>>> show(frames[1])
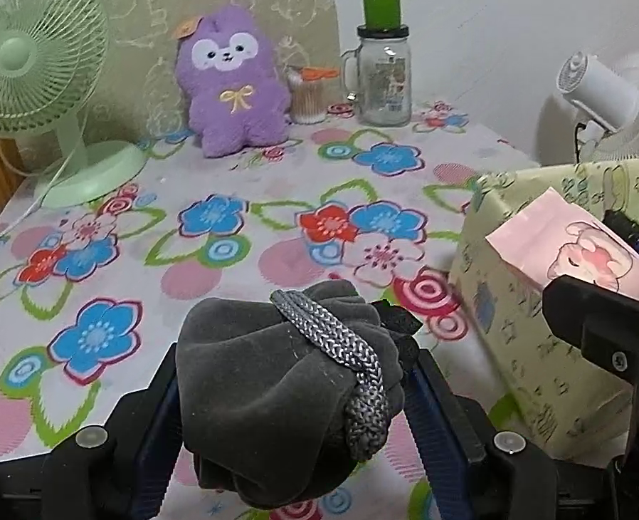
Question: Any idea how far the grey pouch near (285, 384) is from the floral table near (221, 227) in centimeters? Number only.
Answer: 34.8

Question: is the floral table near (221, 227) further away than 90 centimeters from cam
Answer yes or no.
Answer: no

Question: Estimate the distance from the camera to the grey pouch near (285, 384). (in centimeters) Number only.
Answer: 8.9

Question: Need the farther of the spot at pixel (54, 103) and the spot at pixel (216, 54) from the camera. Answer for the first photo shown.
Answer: spot at pixel (216, 54)

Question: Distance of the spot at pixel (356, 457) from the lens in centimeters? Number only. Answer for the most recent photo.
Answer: 8.7

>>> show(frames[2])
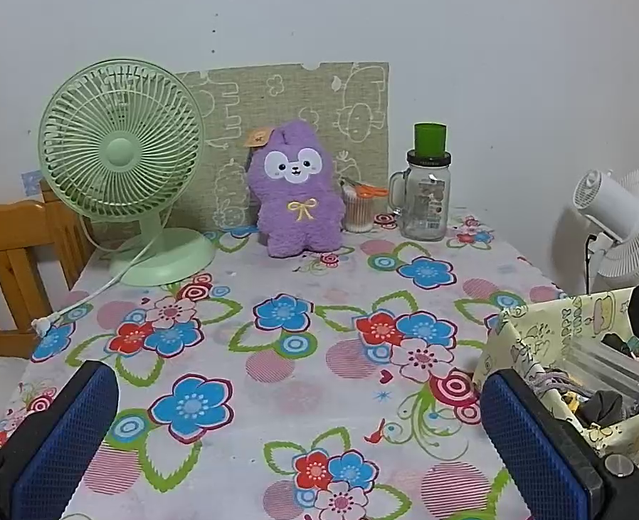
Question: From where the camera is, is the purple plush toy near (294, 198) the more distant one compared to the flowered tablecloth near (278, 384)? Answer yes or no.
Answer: yes

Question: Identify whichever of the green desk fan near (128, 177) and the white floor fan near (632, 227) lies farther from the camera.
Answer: white floor fan

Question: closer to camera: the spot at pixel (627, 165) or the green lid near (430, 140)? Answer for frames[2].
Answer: green lid near (430, 140)

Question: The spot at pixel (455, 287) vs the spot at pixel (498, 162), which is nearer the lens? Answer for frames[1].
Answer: spot at pixel (455, 287)

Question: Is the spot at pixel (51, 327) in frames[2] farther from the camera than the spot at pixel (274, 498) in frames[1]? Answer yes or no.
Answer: yes

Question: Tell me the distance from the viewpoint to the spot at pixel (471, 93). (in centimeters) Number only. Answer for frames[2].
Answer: 76.7

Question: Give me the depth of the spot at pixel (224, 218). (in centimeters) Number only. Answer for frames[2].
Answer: 78.9

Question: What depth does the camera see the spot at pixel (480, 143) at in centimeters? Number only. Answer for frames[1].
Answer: 54.0

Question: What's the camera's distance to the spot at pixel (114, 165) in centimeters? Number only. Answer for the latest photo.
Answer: 48.0

